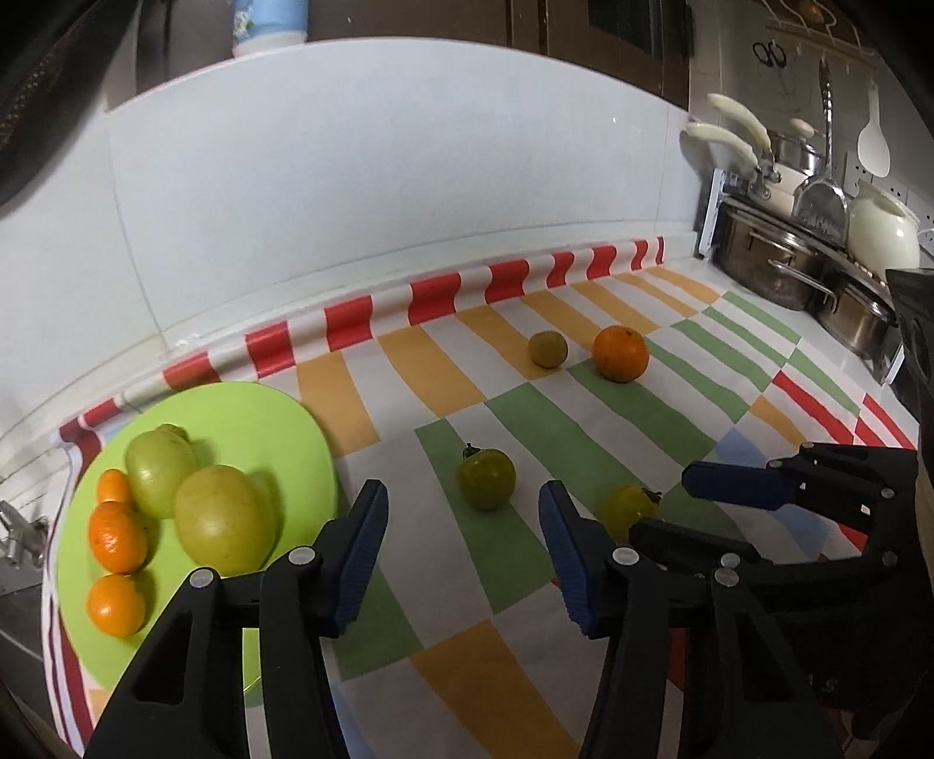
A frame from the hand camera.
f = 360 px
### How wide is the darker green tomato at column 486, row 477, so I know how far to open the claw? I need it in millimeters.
About 28 mm, judging by the image.

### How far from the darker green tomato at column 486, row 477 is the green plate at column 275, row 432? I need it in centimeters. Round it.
Best guess: 13 cm.

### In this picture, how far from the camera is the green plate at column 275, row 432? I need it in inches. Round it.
It's 7 in away.

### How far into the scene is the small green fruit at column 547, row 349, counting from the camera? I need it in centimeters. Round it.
The small green fruit at column 547, row 349 sits about 24 cm away.

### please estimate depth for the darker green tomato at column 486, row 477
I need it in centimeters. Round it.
I'd estimate 16 cm.

